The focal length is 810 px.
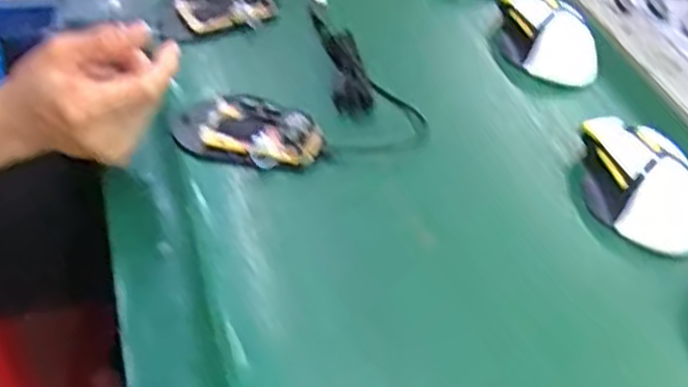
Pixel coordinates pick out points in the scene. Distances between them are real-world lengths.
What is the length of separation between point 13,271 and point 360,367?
444 mm

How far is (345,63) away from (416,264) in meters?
0.182

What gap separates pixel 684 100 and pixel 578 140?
11.7cm

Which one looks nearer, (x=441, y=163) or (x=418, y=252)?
(x=418, y=252)

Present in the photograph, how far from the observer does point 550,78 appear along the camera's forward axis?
2.188 feet

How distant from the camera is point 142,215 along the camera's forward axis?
1.676 feet

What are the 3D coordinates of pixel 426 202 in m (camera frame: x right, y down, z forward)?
(0.057, 0.006, 0.557)

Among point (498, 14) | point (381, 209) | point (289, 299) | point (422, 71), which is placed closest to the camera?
point (289, 299)

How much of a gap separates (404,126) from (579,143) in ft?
0.435

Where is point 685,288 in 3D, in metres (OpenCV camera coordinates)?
(0.215, 0.060, 0.507)

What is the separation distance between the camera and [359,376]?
470 mm

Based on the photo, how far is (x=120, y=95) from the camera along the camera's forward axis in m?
0.484

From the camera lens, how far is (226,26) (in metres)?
0.677

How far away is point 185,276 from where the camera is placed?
487 millimetres

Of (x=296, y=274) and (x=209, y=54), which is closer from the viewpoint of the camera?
(x=296, y=274)

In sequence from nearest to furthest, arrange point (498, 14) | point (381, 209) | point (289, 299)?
point (289, 299) < point (381, 209) < point (498, 14)

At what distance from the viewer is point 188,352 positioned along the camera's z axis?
45.1cm

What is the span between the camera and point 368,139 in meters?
0.592

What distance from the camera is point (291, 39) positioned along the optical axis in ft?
2.344

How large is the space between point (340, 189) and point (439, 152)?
8.5 cm

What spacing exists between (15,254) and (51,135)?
29.6 centimetres

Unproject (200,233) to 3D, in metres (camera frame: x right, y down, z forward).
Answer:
(-0.090, 0.025, 0.513)

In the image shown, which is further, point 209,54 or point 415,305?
point 209,54
